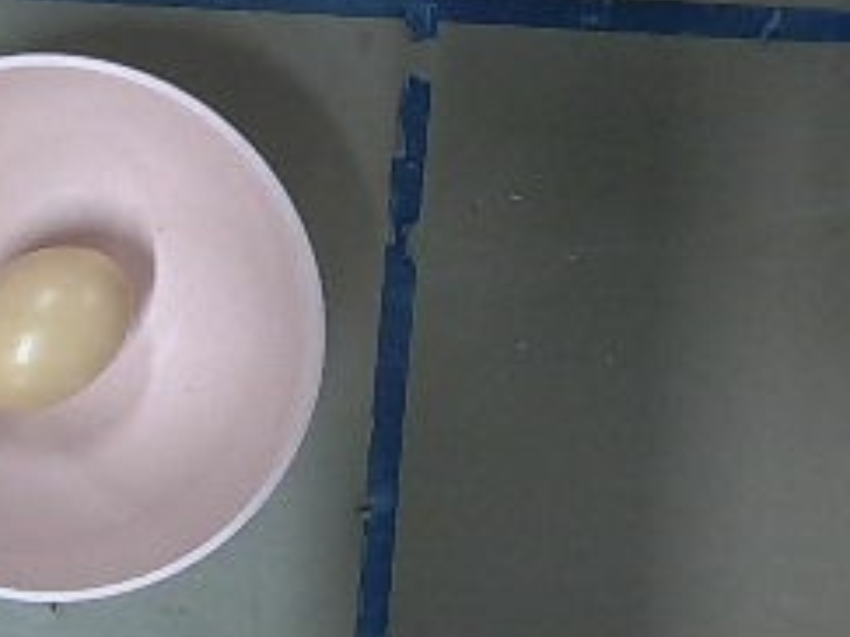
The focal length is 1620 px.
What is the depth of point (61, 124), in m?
0.476
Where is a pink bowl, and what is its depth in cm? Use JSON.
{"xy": [89, 498], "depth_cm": 48.8}
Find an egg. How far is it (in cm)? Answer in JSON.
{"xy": [43, 323], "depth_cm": 46.6}
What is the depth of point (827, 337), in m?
0.496
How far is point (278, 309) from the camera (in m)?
0.472
